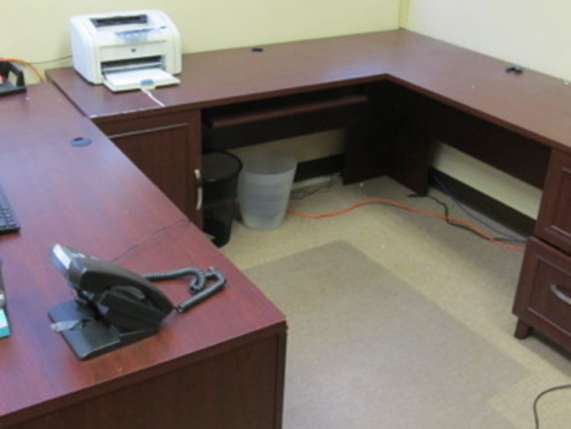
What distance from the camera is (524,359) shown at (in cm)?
239

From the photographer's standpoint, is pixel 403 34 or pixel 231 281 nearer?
pixel 231 281

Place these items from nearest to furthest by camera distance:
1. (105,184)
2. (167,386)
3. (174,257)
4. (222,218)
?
(167,386) → (174,257) → (105,184) → (222,218)

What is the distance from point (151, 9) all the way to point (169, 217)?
153cm

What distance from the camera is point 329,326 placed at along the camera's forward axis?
8.24 ft

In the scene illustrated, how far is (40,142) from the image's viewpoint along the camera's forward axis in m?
2.03

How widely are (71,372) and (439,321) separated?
1697 mm

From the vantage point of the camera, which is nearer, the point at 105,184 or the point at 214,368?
the point at 214,368

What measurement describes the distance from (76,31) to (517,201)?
208 cm

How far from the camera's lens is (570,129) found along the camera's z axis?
2.28 m

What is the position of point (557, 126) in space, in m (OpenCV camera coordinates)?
(0.93, -0.30, 2.30)

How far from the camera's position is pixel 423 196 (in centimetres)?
349

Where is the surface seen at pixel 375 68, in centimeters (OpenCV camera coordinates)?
(39, -64, 293)

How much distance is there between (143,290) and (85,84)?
1.57m

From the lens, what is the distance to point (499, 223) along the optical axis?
327 centimetres

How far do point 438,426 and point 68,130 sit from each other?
1.48 meters

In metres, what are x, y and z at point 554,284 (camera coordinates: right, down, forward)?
(0.90, 0.23, 2.28)

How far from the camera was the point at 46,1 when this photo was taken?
2.62 metres

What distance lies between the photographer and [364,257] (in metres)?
2.94

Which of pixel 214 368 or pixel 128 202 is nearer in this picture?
pixel 214 368

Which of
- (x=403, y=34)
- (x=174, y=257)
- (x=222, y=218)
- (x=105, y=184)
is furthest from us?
(x=403, y=34)

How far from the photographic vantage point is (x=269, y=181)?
3001 mm

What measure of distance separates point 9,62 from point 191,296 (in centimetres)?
169
